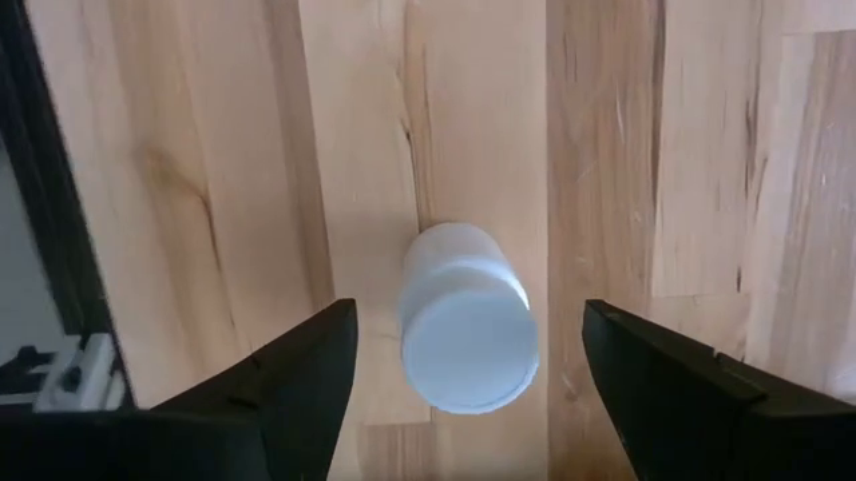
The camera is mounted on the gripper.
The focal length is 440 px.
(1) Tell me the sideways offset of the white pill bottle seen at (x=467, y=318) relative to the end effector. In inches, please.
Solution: 0.1 inches to the left.
